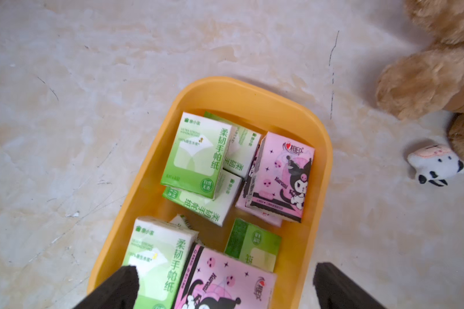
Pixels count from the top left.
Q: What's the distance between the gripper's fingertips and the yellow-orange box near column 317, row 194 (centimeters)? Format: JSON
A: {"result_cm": 13.0}
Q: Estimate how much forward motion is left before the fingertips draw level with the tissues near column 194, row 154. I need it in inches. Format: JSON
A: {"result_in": 4.6}
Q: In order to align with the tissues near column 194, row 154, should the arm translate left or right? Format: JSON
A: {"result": "left"}
